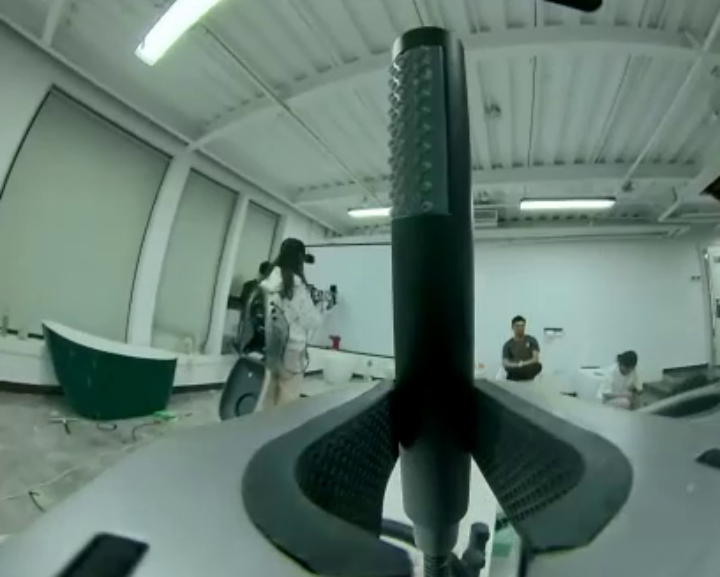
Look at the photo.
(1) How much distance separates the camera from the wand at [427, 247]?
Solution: The camera's distance to the wand at [427, 247] comes out to 0.3 ft.
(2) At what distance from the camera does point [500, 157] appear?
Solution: By my estimate, point [500, 157] is 13.8 ft from the camera.
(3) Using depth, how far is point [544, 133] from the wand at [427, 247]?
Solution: The 3D distance between point [544, 133] and the wand at [427, 247] comes to 16.8 ft.
